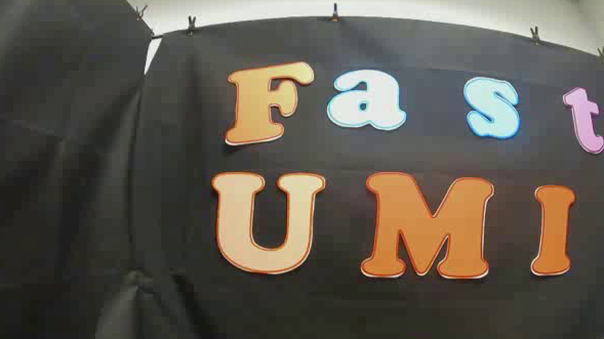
Prompt: Quick one: depth of the spot at pixel (490, 294) (centimetres)? Leave out the unit.
Response: 74.8

Prompt: Quick one: depth of the spot at pixel (283, 8) (centimetres)? Leave out the unit.
Response: 123.5

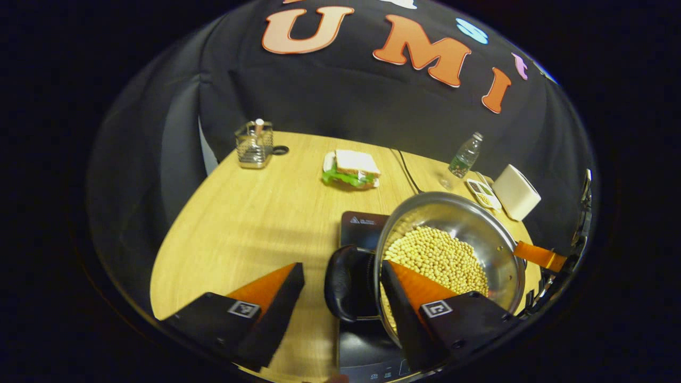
Prompt: Quick one: depth of the sandwich near (352, 169) (centimetres)? Leave out the unit.
Response: 36.7

Prompt: Quick one: depth of the spot at pixel (313, 246) (centimetres)? Leave out the unit.
Response: 25.6

